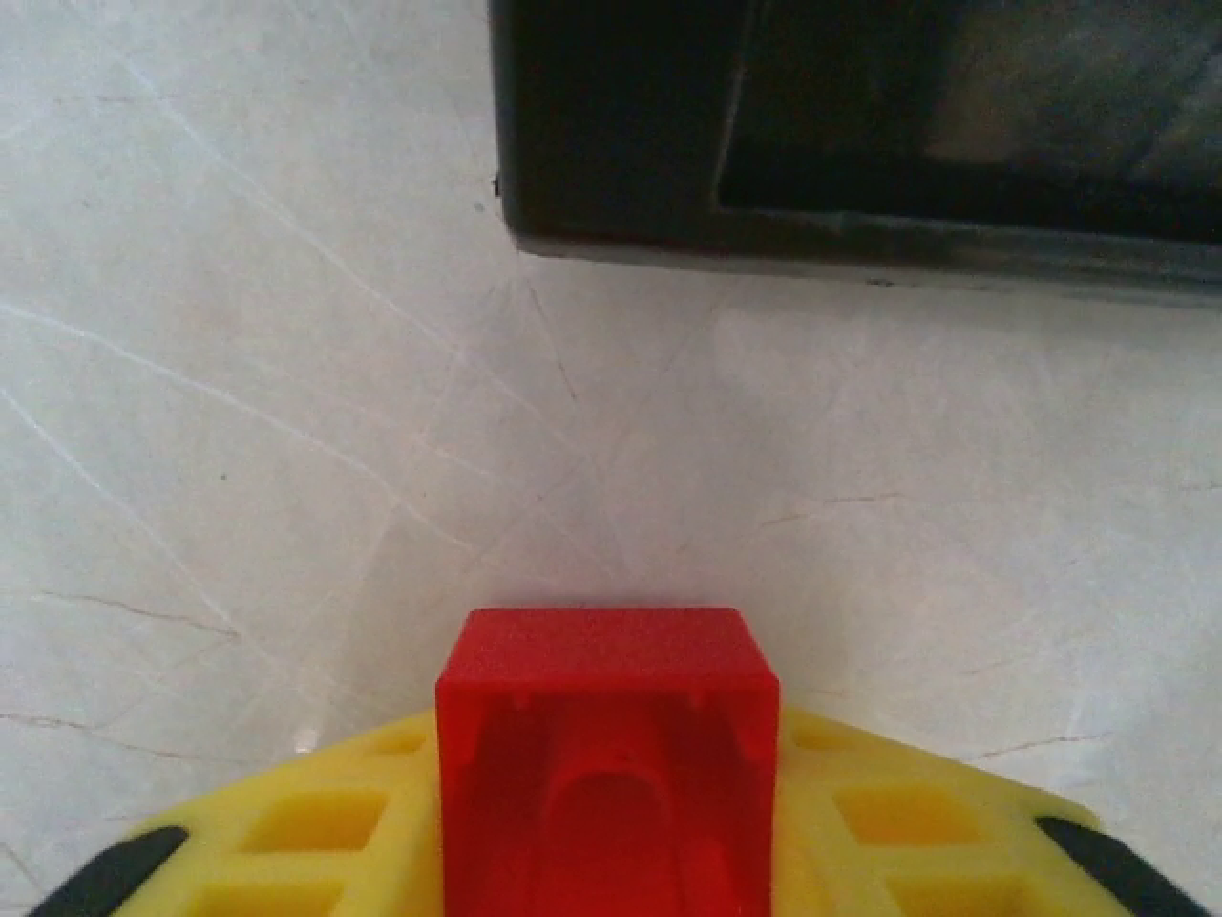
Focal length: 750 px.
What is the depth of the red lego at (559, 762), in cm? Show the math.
Physical size ≈ 3.1 cm
Opposite edges: (442, 762), (776, 762)
Apparent size = 776 − 442 = 334 px
Distance = focal length × physical size ÷ apparent size = 750 × 3.1 ÷ 334 = 7.0 cm
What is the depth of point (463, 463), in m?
0.089
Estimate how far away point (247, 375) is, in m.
0.087
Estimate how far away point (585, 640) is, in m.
0.079
